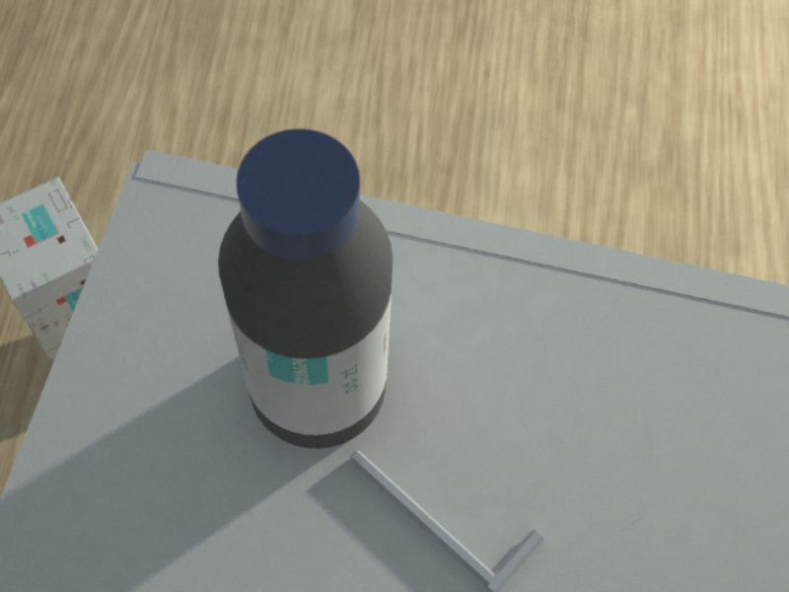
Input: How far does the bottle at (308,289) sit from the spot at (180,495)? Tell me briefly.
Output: Measured point to point, the spot at (180,495) and the bottle at (308,289) are 12.2 centimetres apart.
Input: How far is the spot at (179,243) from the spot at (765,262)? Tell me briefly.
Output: The spot at (179,243) and the spot at (765,262) sit about 72.2 centimetres from each other.
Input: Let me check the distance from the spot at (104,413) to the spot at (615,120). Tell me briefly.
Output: distance from the spot at (104,413) to the spot at (615,120) is roughly 77.9 centimetres
